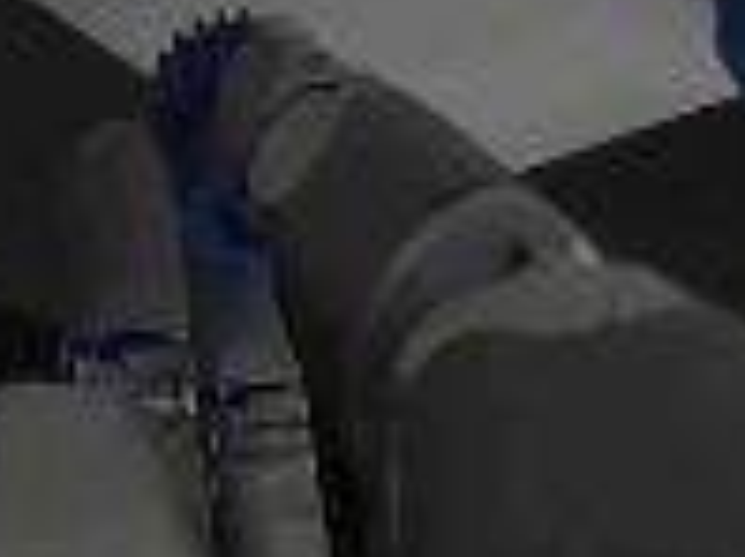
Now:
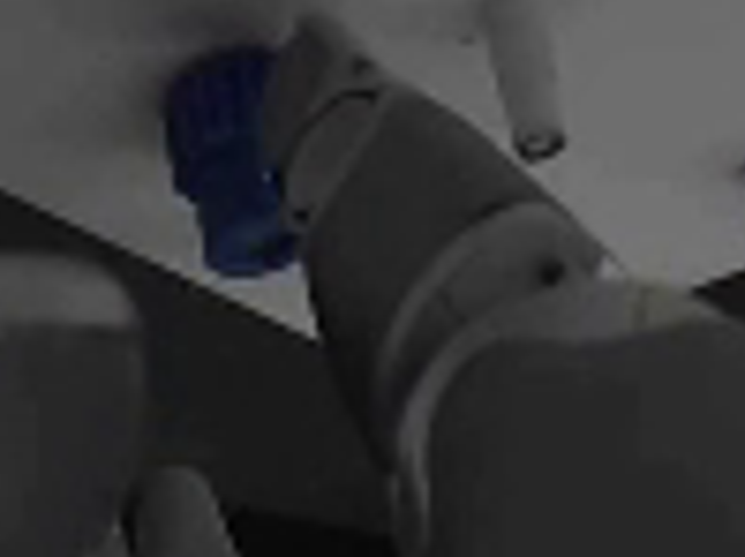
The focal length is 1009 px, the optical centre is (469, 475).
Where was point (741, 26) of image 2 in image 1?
out of view
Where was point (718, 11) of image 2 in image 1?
out of view
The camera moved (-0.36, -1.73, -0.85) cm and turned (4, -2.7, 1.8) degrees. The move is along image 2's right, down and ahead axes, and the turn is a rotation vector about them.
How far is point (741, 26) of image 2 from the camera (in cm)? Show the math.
Same point in image 1: out of view, so can't triangulate
Depth ≈ 16.0 cm
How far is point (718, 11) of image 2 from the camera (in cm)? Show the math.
Same point in image 1: out of view, so can't triangulate
Depth ≈ 15.4 cm
